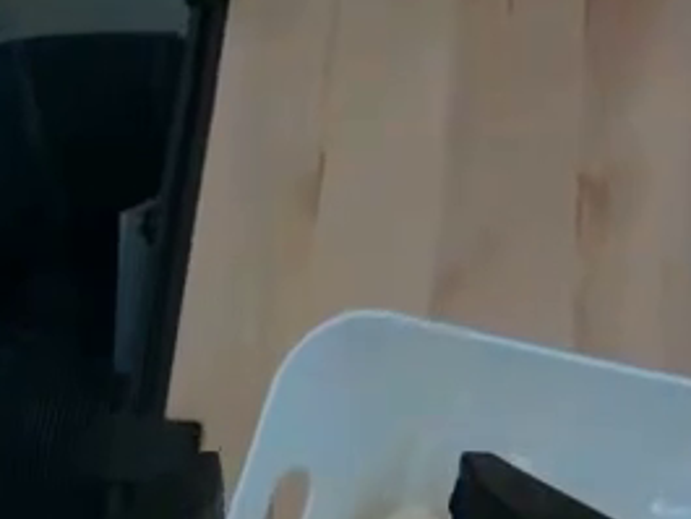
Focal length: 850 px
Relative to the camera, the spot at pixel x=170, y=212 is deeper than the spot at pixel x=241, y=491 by 15.2 centimetres.
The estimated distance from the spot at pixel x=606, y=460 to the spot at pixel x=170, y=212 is 19.8 centimetres.
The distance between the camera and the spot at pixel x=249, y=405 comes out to 30.3 centimetres.
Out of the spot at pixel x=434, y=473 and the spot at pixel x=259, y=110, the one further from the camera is the spot at pixel x=259, y=110.
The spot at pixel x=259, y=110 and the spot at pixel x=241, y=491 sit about 18.9 centimetres from each other.
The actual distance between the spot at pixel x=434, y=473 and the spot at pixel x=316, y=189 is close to 12.4 centimetres.
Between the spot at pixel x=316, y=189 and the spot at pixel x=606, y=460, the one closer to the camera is the spot at pixel x=606, y=460.
